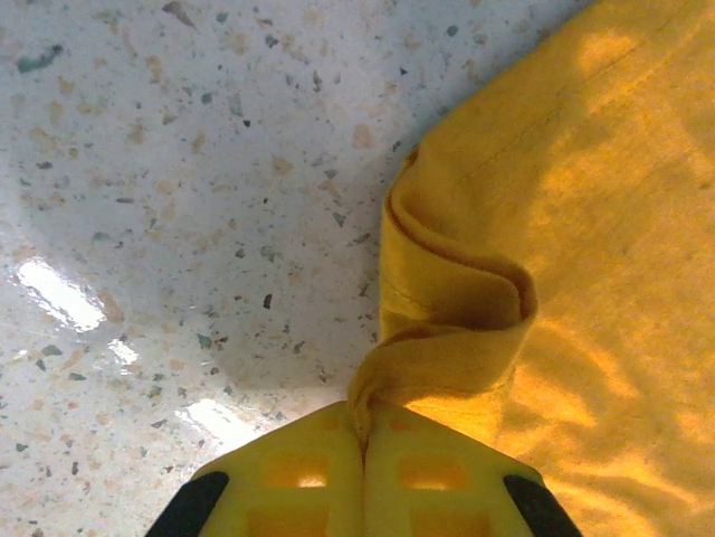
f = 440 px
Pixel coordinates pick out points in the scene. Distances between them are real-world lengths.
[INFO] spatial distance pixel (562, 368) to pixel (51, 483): 0.12 metres
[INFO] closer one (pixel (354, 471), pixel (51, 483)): Pixel (354, 471)
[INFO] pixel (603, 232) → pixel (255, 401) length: 0.09 metres
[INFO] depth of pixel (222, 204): 0.09 metres
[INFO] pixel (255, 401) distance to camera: 0.10 metres
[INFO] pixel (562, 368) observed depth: 0.11 metres
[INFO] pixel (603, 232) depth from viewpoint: 0.11 metres
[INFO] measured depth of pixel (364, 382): 0.09 metres
